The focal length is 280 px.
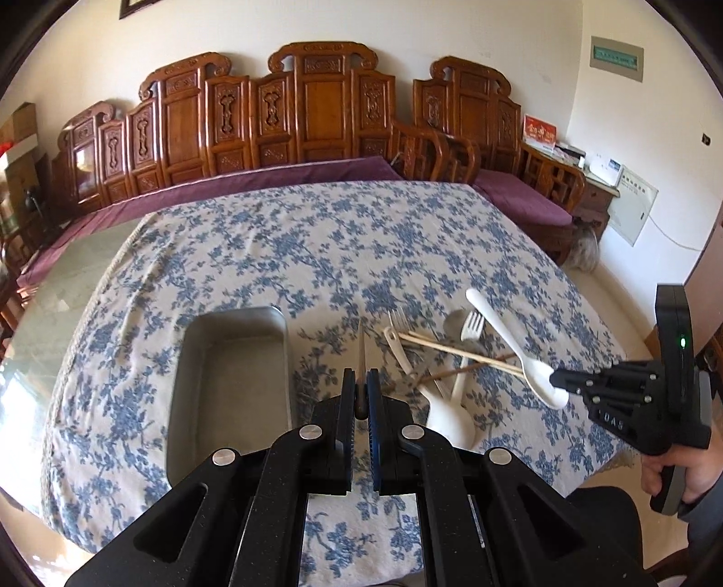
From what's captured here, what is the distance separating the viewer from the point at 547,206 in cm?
102.7

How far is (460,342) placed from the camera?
1.121ft

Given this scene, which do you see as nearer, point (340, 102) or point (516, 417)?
point (516, 417)

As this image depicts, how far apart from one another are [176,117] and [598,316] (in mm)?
1736

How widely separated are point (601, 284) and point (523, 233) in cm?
136.9

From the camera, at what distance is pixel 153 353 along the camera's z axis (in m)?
0.30

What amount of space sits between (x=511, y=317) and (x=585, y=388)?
22.0cm

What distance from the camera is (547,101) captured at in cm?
121.5

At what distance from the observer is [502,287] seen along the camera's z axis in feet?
1.44

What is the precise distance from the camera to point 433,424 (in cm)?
25.1

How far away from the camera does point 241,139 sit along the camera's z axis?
3.622 feet

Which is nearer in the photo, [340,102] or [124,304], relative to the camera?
[124,304]

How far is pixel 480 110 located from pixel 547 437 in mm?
1605

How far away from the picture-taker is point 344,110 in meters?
1.14

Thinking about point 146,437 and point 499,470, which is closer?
point 499,470

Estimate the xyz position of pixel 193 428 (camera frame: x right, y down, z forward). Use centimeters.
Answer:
(-17.7, 13.9, 23.0)

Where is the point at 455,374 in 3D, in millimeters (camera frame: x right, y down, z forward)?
(112, 96, 312)

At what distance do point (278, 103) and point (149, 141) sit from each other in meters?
0.70

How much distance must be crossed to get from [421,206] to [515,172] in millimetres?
1199

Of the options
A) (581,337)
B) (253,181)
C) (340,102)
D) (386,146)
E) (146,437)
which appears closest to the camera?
(146,437)

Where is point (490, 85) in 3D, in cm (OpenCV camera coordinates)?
(72.2, -119.5, 113.7)

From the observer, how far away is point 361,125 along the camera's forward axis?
1193mm

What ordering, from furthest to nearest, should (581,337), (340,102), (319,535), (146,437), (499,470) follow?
(340,102) > (581,337) > (146,437) > (319,535) > (499,470)
